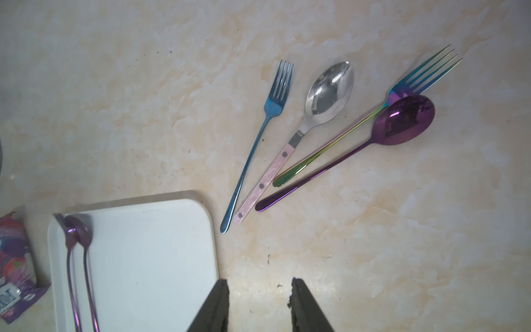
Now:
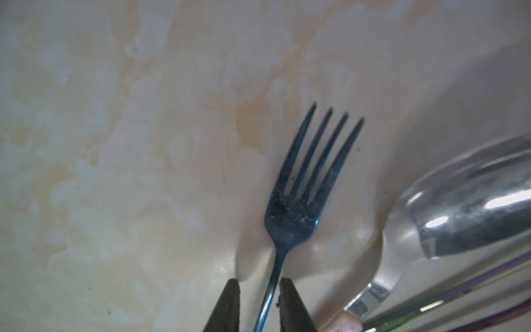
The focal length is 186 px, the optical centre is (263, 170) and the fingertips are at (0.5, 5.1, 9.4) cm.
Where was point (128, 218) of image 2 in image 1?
[214, 104]
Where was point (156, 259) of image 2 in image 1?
[219, 123]
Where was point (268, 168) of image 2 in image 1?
[269, 87]
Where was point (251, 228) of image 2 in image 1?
[259, 110]
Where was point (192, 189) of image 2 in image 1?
[241, 94]
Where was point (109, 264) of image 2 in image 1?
[199, 125]
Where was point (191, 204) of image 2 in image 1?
[239, 100]
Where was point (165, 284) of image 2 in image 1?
[218, 137]
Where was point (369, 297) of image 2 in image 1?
[295, 136]
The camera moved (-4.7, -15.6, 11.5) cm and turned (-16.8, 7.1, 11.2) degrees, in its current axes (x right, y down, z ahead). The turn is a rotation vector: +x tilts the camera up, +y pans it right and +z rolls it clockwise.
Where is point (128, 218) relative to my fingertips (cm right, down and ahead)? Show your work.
In image 1: (214, 104)
Lens distortion: small, but non-square pixels can throw off triangulation
Estimated depth: about 9.4 cm
Right of the camera = (x - centre x) * depth / focal length = (128 - 263) * 9.4 / 186 = -6.8 cm
Down from the camera = (y - centre y) * depth / focal length = (218 - 170) * 9.4 / 186 = 2.4 cm
From the fingertips = (right, down, depth) - fingertips = (-6.8, 2.4, 9.4) - (0.5, 5.1, 9.4) = (-7.3, -2.7, 0.0) cm
Between the fingers? no
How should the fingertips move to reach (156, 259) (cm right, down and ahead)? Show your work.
In image 1: (219, 123)
Lens distortion: small, but non-square pixels can throw off triangulation
Estimated depth: about 10.0 cm
Right of the camera: about -5.8 cm
Down from the camera: about 4.5 cm
From the fingertips = (right, down, depth) - fingertips = (-5.8, 4.5, 10.0) - (0.5, 5.1, 9.4) = (-6.3, -0.6, 0.6) cm
Between the fingers? no
